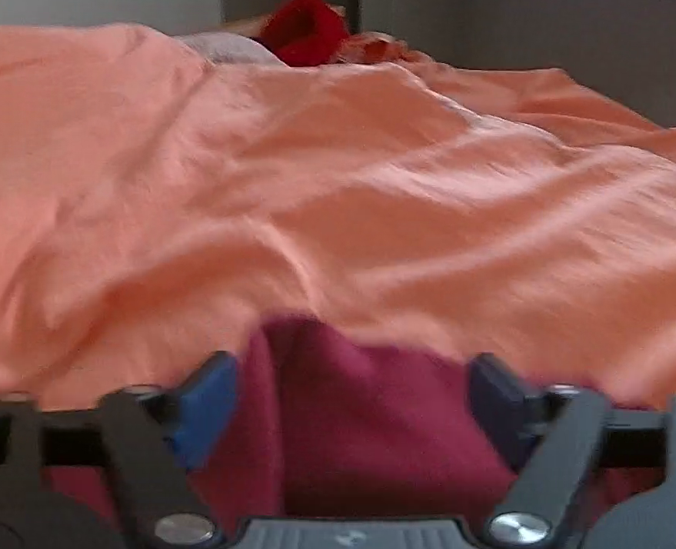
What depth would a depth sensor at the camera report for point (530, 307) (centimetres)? 29.7
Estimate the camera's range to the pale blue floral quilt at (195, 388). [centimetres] not in this picture
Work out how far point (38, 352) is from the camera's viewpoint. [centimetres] 30.6
